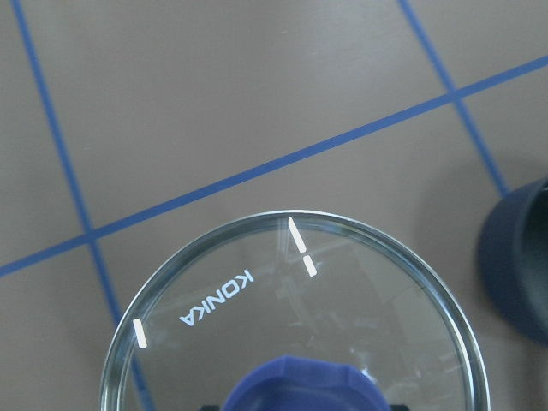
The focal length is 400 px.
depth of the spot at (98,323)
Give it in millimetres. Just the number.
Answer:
393
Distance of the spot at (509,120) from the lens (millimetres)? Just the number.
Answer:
398
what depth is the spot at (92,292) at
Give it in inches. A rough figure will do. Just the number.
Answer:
16
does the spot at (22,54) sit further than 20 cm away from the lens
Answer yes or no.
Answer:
Yes.
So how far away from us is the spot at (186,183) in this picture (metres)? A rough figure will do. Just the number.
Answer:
0.41
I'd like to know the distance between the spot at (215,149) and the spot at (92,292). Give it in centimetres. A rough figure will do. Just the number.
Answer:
19
